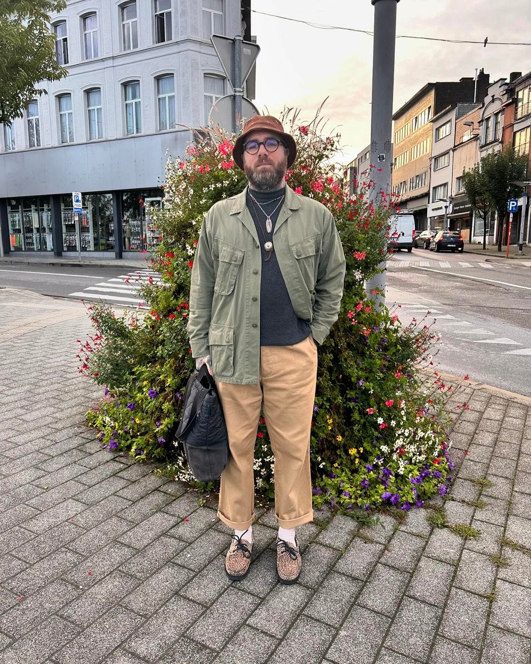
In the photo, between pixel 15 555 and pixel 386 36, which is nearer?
pixel 15 555

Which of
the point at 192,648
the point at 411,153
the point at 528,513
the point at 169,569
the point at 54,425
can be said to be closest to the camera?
the point at 192,648

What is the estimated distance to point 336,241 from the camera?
2.71 meters

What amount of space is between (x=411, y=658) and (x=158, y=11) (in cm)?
2733

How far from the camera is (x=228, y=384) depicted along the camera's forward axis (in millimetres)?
2652

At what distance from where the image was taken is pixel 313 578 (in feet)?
8.87

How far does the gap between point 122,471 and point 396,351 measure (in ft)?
7.12

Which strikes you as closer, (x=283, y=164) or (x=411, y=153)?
(x=283, y=164)

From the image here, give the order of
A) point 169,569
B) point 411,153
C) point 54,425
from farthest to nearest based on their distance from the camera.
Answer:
point 411,153 > point 54,425 > point 169,569

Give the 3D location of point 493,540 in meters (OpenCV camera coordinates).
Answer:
(1.29, 1.17, 3.01)

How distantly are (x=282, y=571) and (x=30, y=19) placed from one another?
15.8 m

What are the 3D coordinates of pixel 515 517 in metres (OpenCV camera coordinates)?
(1.52, 1.13, 3.25)

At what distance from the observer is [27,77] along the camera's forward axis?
1377 centimetres

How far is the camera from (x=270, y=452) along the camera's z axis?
11.6ft

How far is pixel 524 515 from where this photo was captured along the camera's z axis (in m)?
3.27

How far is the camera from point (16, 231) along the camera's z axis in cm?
3100

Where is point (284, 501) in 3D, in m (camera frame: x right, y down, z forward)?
(0.10, 0.89, 2.80)

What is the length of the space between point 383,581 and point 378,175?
3583mm

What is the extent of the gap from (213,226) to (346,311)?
1279mm

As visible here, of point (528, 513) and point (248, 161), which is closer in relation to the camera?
point (248, 161)

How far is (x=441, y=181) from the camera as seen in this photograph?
5856 cm

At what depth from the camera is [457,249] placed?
3619 centimetres

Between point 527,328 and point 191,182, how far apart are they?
26.6ft
